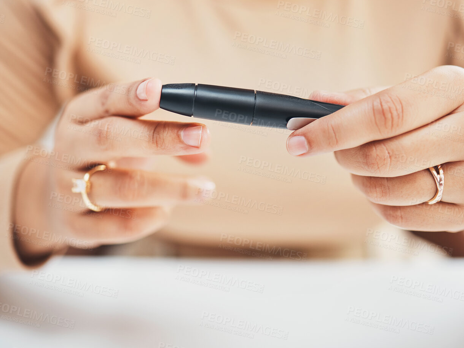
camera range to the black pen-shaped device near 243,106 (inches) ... 7.4
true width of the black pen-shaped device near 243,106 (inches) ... 0.6
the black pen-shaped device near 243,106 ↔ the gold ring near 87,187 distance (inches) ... 3.8
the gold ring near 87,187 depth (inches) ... 8.9
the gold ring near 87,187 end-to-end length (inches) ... 0.8
